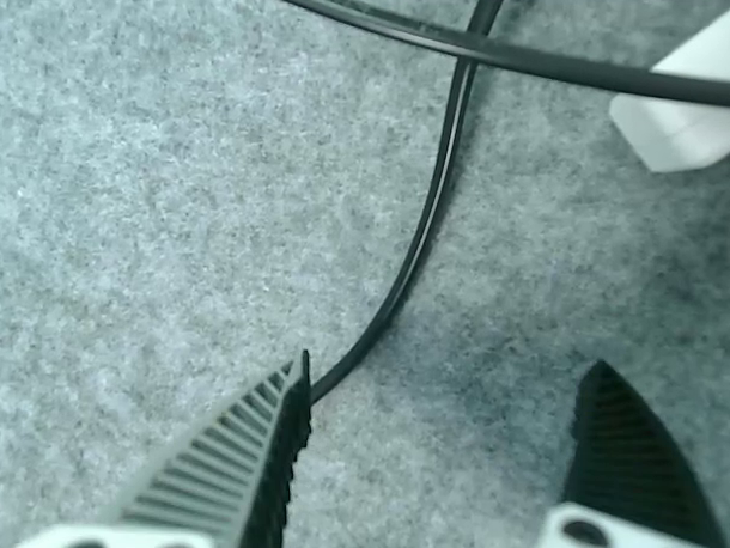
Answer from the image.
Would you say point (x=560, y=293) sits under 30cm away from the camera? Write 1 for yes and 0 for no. 1
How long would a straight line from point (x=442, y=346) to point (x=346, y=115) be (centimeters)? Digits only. 7.6
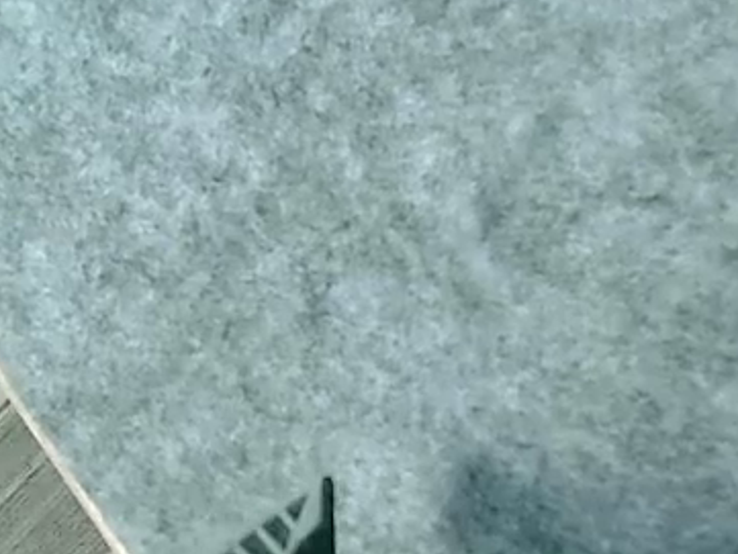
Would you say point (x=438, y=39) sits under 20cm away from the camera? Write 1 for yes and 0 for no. 1
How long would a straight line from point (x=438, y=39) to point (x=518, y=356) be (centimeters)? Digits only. 5.4
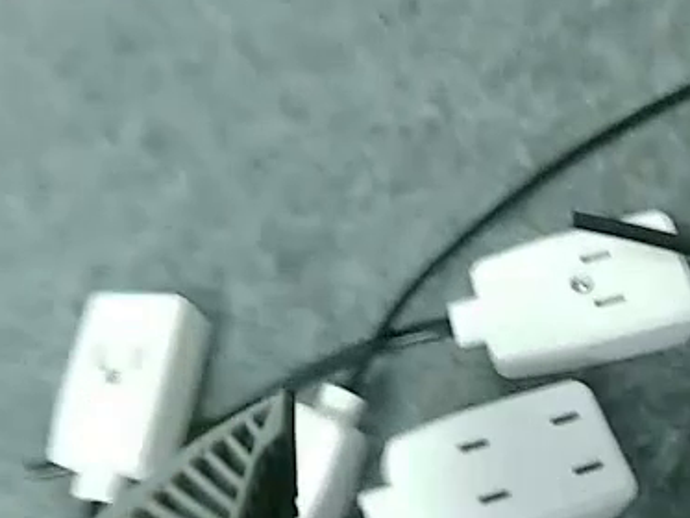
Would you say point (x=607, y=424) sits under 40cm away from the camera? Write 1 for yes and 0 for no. 1
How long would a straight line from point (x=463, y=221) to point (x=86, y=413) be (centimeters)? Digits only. 10.5
